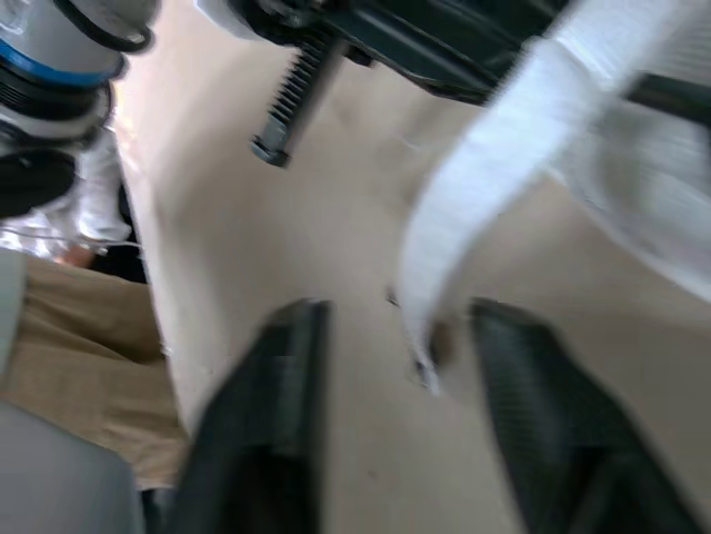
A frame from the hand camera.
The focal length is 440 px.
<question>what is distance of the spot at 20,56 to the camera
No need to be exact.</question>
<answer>Depth: 0.20 metres.</answer>
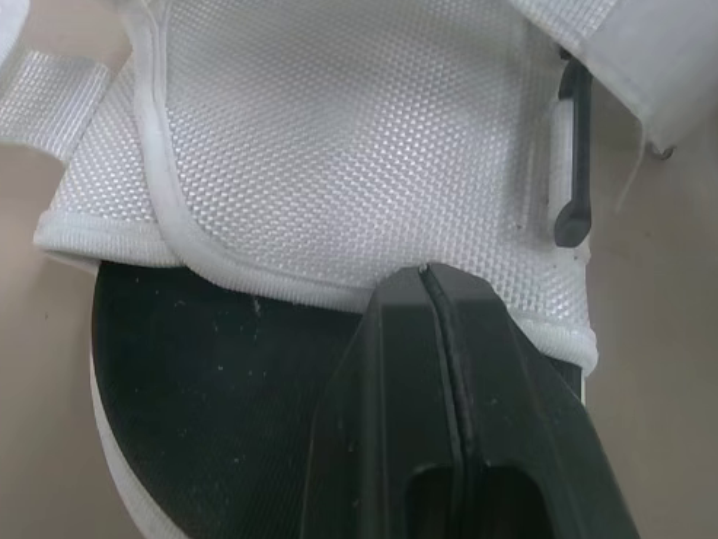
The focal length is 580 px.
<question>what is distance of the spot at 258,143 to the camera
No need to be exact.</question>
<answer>Depth: 0.11 metres.</answer>
